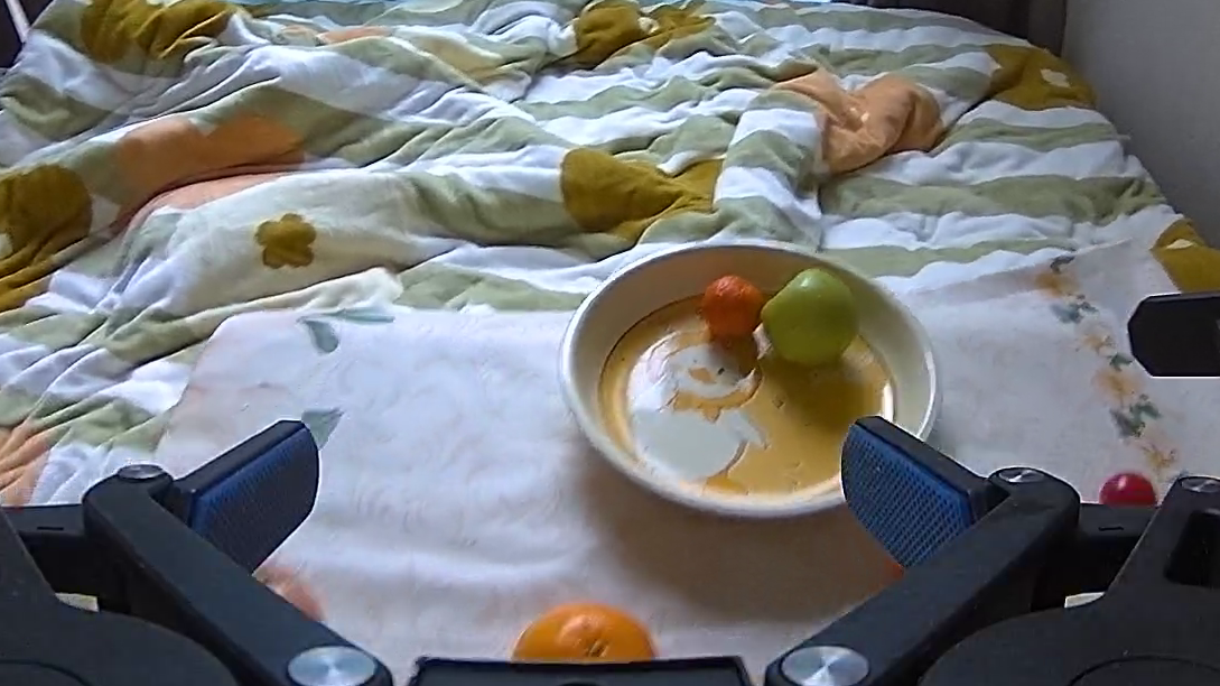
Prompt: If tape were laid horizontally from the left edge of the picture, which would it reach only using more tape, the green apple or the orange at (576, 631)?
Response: the green apple

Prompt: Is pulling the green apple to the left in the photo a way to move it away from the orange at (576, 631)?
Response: no

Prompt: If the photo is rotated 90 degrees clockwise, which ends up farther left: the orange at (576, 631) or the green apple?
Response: the orange

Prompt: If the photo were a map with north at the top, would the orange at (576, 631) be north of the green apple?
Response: no

